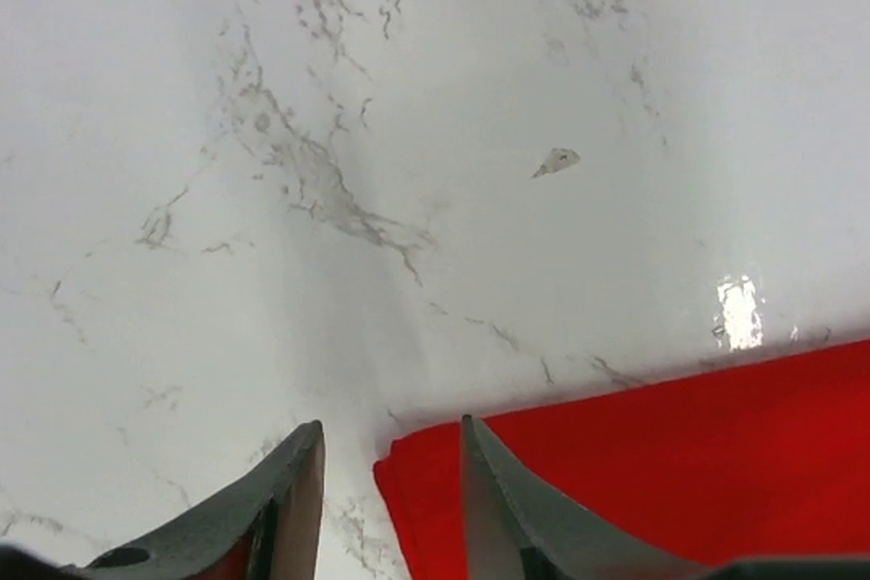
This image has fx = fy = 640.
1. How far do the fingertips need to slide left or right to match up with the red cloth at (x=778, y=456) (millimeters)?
106 mm to the right.
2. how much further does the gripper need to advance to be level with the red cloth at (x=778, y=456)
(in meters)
About 0.008 m.
